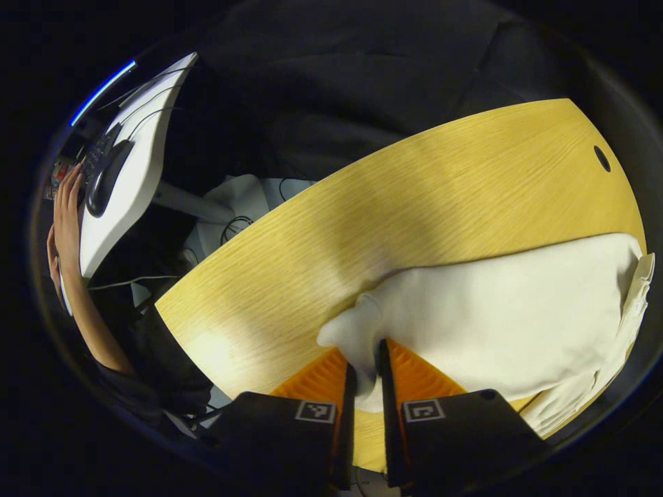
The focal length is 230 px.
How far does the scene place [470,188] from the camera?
136 millimetres

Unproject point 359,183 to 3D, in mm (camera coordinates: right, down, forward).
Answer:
(18, -51, 145)

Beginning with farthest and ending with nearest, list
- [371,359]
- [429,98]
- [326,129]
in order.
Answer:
[326,129] → [429,98] → [371,359]

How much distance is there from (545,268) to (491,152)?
0.409ft

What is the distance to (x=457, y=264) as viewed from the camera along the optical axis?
0.135m

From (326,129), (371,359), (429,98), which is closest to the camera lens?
(371,359)

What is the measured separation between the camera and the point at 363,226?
143 millimetres

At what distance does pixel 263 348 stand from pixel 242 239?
0.091 metres

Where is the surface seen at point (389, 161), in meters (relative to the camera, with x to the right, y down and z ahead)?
(0.040, -0.072, 0.144)

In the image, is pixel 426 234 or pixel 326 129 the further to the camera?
pixel 326 129

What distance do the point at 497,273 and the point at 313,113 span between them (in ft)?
2.436

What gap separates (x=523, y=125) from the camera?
0.132 meters

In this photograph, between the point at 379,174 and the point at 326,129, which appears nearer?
the point at 379,174

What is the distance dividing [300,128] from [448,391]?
2.828 feet

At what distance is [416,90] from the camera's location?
43.2cm

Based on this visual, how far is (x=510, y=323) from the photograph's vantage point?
0.122m

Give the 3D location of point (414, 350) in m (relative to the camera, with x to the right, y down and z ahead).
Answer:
(0.055, 0.080, 0.129)

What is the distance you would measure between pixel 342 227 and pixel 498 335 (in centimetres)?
15.3

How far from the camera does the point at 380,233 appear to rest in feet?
0.464

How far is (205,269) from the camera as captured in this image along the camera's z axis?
15.3cm

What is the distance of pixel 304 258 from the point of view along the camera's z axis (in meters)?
0.145

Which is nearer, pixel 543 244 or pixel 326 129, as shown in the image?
pixel 543 244

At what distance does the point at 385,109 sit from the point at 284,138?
403 mm
